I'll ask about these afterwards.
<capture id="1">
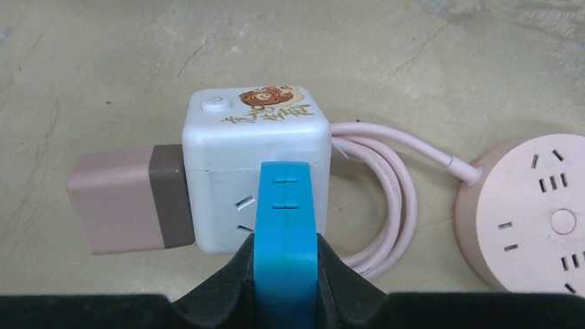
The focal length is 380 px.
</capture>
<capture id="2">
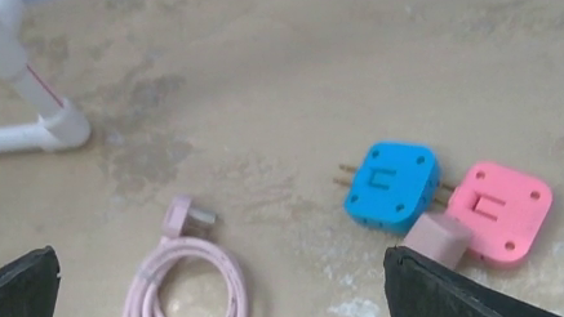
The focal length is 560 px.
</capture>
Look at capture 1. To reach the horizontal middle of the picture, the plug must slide right.
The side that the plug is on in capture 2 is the right.
